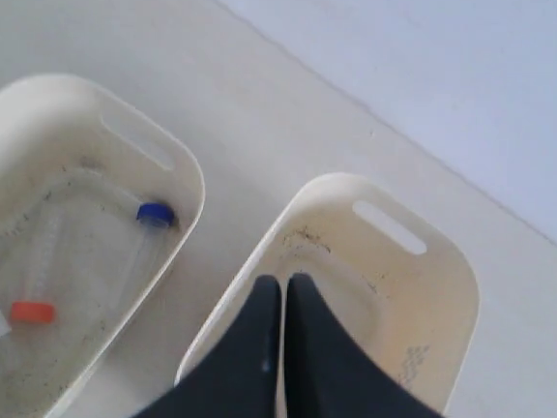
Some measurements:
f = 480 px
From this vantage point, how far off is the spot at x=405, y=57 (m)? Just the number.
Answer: 0.513
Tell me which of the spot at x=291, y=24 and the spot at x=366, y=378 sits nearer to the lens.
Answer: spot at x=366, y=378
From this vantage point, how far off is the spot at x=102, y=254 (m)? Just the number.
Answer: 0.472
